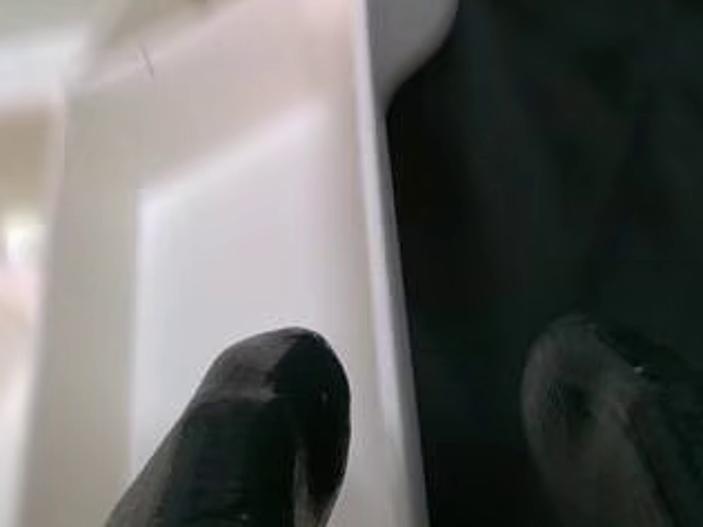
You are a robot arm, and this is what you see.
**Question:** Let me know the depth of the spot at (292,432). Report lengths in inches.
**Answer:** 3.0 in

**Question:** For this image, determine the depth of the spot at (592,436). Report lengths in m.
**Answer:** 0.079 m

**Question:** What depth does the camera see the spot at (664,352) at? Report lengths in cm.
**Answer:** 8.4 cm

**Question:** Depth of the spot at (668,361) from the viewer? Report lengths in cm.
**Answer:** 8.1 cm

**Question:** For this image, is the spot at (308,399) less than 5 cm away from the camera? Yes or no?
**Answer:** no

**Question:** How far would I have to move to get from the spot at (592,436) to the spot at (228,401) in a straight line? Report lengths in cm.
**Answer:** 3.2 cm

